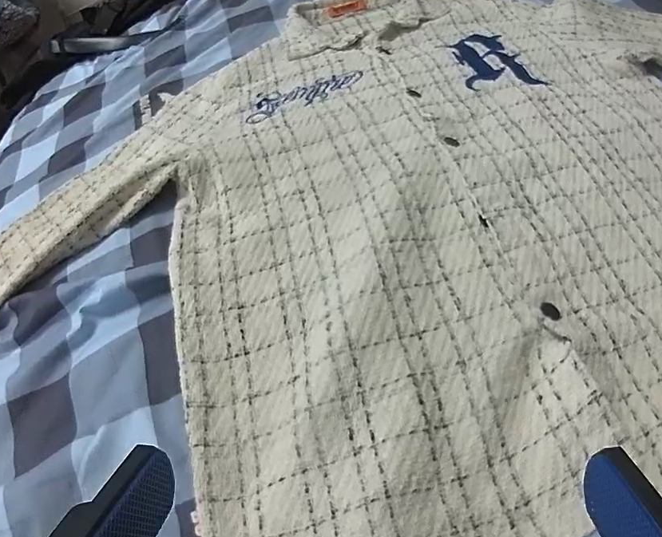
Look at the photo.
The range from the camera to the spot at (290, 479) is 26.1 centimeters.
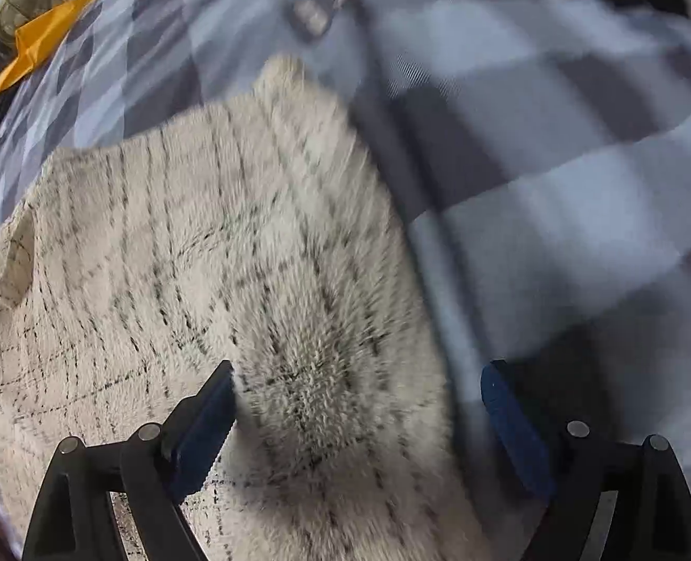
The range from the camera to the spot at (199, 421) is 8.1 centimeters.
